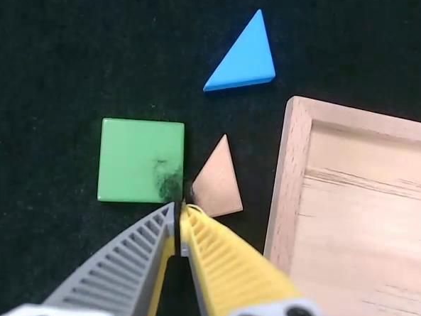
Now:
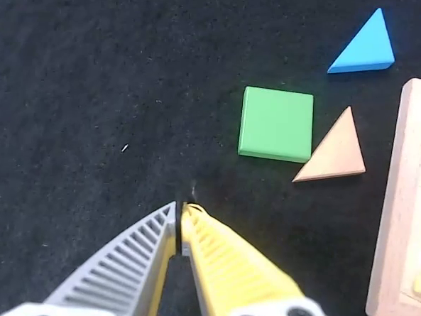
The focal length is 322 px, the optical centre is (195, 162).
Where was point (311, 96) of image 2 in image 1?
[181, 125]
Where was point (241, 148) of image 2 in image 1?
[100, 197]
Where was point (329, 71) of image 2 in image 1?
[204, 89]
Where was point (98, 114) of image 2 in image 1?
out of view
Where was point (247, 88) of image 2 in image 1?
[104, 120]
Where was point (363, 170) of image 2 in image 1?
[240, 208]
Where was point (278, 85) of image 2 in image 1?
[147, 109]
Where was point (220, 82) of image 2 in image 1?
[75, 109]
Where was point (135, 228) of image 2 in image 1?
on the gripper
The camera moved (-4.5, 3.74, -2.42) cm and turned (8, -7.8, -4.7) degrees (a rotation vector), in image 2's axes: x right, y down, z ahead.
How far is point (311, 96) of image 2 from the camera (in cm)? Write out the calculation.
Same point in image 1: (181, 125)
Lens distortion: small
Without the rotation = (181, 125) rotated by (-8, 7.8, 4.7) degrees = (226, 171)
Shift in x = 226 − 311 = -85 px
Pixels from centre = 226 − 195 = 31 px
Depth = (focal length × move right − pixels from centre × move ahead) / shift = (322 × (-4.5) − 31 × (-2.42)) / (-85) = (-1449 − (-75.02)) / (-85) = -1373.98 / (-85) = 16.2 cm
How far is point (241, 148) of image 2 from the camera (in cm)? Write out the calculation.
Same point in image 1: (100, 197)
Lens distortion: small
Without the rotation = (100, 197) rotated by (-8, 7.8, 4.7) degrees = (140, 236)
Shift in x = 140 − 241 = -101 px
Pixels from centre = 140 − 195 = -55 px
Depth = (focal length × move right − pixels from centre × move ahead) / shift = (322 × (-4.5) − (-55) × (-2.42)) / (-101) = (-1449 − 133.1) / (-101) = -1582.1 / (-101) = 15.7 cm
